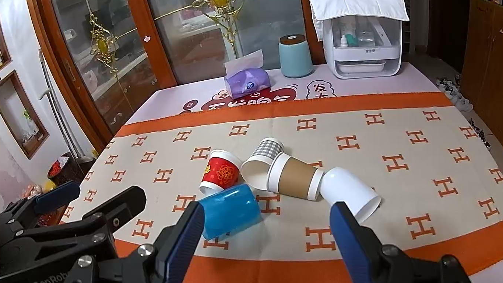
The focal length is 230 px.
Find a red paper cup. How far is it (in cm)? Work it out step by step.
Location: (222, 171)
Edges: (205, 170), (236, 180)
Apparent size = √((236 - 205)² + (180 - 170)²) = 33 px
Actual size ≈ 6.0 cm
Depth = focal length · actual size / apparent size = 230 · 6.0 / 33 = 41.8 cm
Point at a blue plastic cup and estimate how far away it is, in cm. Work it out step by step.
Location: (230, 210)
Edges: (219, 192), (234, 230)
Apparent size = √((234 - 219)² + (230 - 192)²) = 41 px
Actual size ≈ 6.5 cm
Depth = focal length · actual size / apparent size = 230 · 6.5 / 41 = 36.5 cm
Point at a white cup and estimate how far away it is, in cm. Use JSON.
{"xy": [340, 185], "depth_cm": 32.3}
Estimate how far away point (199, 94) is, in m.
0.79
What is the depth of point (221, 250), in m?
0.33
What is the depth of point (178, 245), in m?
0.08
